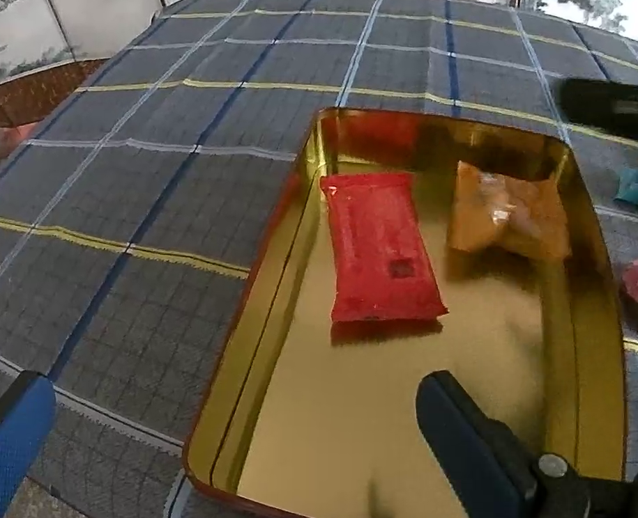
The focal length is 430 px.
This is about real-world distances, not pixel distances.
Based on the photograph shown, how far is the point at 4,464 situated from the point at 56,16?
64.02 inches

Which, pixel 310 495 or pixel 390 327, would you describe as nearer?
pixel 310 495

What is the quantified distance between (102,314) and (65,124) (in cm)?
27.3

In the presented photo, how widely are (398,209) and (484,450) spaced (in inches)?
7.65

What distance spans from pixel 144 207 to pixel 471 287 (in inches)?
9.04

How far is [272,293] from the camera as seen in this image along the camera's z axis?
0.756 ft

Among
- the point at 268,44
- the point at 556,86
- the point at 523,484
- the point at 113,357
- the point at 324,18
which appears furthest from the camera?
the point at 324,18

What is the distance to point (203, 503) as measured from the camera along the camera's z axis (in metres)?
0.17

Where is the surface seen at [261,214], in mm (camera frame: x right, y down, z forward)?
(-38, -29, 282)

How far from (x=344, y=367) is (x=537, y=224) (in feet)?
0.45

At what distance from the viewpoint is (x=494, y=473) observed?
0.07 meters

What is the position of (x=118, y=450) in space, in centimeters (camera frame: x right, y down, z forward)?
(-9.7, 9.8, 18.4)

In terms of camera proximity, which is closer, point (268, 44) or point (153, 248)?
point (153, 248)

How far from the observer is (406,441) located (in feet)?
0.62

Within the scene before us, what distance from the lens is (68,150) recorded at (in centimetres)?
35.4

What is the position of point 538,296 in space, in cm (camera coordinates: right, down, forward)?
(13.3, 2.2, 23.3)

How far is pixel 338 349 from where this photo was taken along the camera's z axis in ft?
0.73

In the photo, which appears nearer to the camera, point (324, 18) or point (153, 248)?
point (153, 248)

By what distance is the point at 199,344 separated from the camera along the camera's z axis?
0.735ft

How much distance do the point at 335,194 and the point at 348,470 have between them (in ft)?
0.54

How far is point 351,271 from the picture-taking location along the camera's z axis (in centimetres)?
23.2

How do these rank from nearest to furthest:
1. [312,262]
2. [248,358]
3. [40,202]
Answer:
[248,358] < [312,262] < [40,202]

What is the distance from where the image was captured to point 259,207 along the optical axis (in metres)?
0.29
